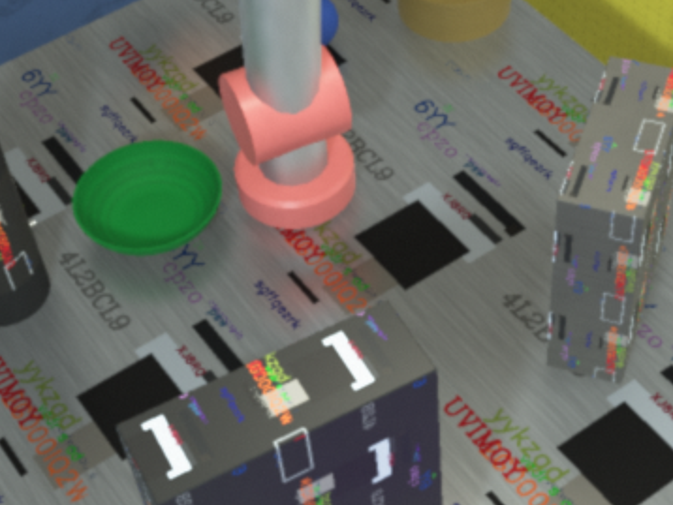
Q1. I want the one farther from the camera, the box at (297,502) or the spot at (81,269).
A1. The spot at (81,269)

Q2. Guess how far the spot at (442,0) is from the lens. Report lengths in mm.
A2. 1359 mm

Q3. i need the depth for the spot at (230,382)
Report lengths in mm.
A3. 803 mm

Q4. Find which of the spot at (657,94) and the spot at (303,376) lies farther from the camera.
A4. The spot at (657,94)

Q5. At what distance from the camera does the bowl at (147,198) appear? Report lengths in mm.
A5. 1283 mm

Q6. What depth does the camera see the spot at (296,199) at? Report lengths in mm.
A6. 1226 mm

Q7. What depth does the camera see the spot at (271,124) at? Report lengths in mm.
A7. 1163 mm

